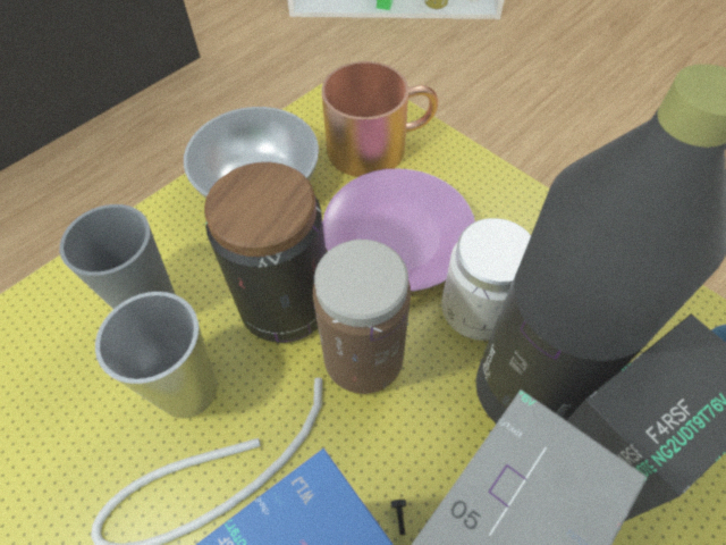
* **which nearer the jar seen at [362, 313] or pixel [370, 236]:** the jar seen at [362, 313]
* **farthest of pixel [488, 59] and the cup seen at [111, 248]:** pixel [488, 59]
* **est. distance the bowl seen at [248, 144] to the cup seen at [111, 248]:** 8 inches
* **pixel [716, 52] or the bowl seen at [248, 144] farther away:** pixel [716, 52]
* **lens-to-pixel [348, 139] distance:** 22 inches
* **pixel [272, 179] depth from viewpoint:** 16 inches
